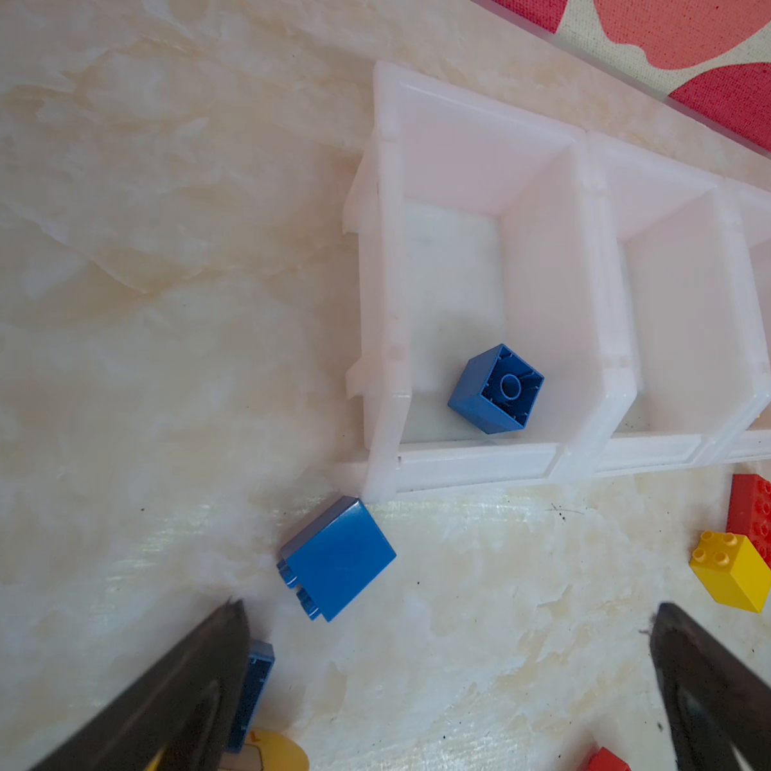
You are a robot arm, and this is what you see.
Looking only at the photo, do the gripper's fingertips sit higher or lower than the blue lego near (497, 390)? lower
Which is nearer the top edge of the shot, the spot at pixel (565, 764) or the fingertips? the fingertips
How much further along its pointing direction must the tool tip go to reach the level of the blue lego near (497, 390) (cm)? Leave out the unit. 14.2
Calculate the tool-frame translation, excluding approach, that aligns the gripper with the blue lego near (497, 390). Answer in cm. 2.9 right / 2.2 down
